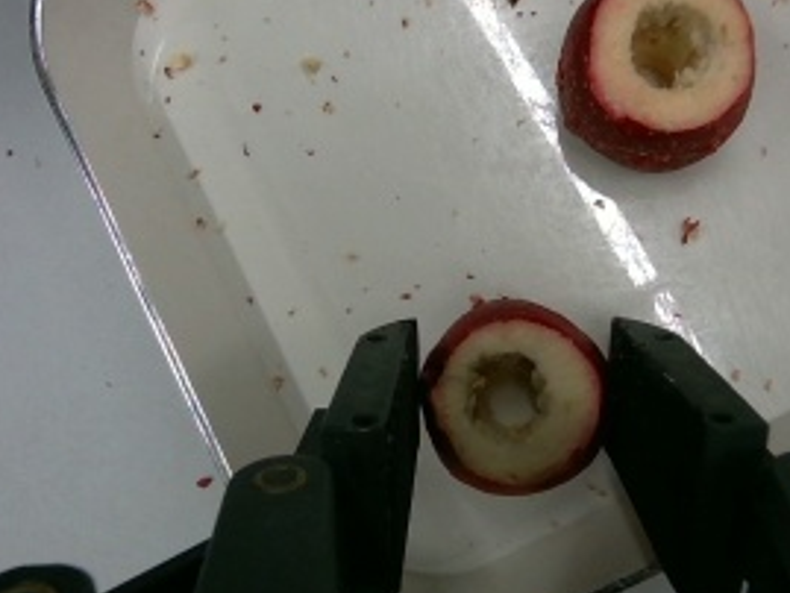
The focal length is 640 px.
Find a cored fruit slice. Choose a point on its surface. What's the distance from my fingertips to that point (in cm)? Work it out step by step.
Where the fingertips would meet: at (510, 362), depth: about 11.2 cm
Cored fruit slice: at (656, 51), depth: about 10.0 cm
Ahead = object depth - fingertip depth = 10.0 - 11.2 = -1.2 cm
Right of the fingertips: about 2.2 cm
Down from the fingertips: about -5.0 cm
Straight-line distance = sqrt(ahead^2 + right^2 + down^2) = sqrt((-1.2)^2 + 2.2^2 + (-5.0)^2) = 5.6 cm
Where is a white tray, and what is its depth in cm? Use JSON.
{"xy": [342, 180], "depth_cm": 12.2}
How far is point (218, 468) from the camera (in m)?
0.125
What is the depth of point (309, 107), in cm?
12.4
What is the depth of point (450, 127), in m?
0.119
